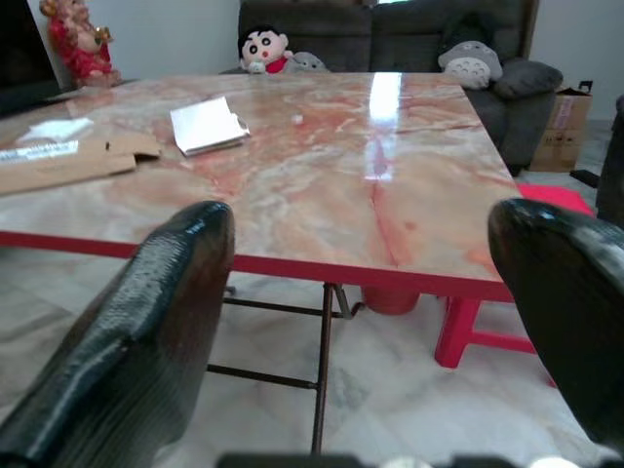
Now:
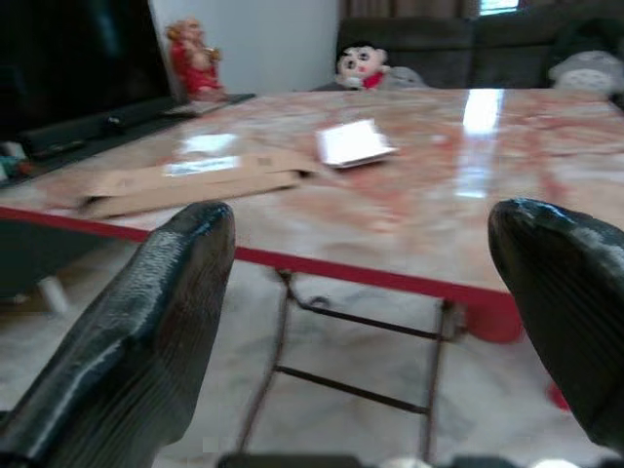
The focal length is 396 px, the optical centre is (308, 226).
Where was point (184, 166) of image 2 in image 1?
[19, 152]
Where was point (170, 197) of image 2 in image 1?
out of view
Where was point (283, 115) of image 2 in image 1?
[156, 99]
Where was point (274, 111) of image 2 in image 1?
[148, 95]
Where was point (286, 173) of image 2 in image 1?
[124, 157]
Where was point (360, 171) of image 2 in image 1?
[210, 153]
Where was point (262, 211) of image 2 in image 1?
[88, 196]
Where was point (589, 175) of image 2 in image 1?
[418, 149]
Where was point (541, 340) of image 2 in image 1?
on the gripper
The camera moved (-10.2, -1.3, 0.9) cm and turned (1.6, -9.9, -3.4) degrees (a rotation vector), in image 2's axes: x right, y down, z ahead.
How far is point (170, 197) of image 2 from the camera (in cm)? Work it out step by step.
Same point in image 1: out of view, so can't triangulate
Depth: about 47.7 cm
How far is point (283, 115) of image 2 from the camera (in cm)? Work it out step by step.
Same point in image 1: (156, 99)
Lens distortion: small
With the camera's turn undone = (156, 99) rotated by (-1.6, 9.9, 3.4) degrees = (238, 110)
Disparity in x = 238 - 283 = -45 px
Pixels from centre = 238 - 308 = -70 px
Depth = (focal length * move right - pixels from centre * move ahead) / disparity = (396 * (-10.2) - (-70) * 0.9) / (-45) = (-4039.2 - (-63)) / (-45) = -3976.2 / (-45) = 88.4 cm
